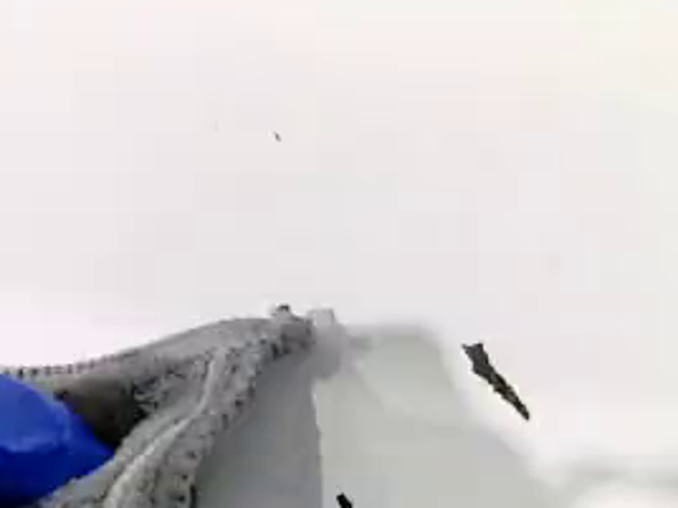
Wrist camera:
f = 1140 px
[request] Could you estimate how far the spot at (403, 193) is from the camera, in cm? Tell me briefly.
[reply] Approximately 12.9 centimetres.
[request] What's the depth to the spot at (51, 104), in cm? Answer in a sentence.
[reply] The depth is 14.4 centimetres.
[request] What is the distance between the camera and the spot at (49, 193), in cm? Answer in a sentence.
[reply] I'd say 14.5 centimetres.
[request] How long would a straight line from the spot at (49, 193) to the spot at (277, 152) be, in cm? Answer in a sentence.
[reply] I get 3.2 centimetres.
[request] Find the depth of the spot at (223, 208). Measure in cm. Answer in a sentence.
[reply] The spot at (223, 208) sits about 13.6 centimetres away.
